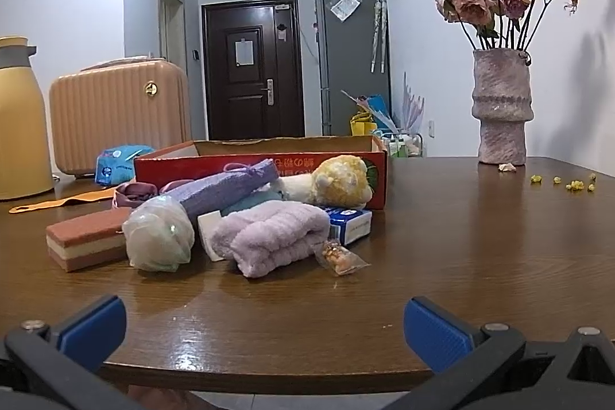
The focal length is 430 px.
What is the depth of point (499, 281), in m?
0.290
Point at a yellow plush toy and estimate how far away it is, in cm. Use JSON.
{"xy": [340, 181], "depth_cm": 41.0}
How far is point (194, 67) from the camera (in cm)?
481.2
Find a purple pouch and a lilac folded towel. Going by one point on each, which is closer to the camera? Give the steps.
Purple pouch: pixel (228, 187), depth ~ 39.8 cm
Lilac folded towel: pixel (274, 230), depth ~ 33.2 cm
Depths: 33.2 < 39.8
Closer: lilac folded towel
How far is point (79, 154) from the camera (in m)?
0.882
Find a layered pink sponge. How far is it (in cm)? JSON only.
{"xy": [85, 242], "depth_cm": 36.5}
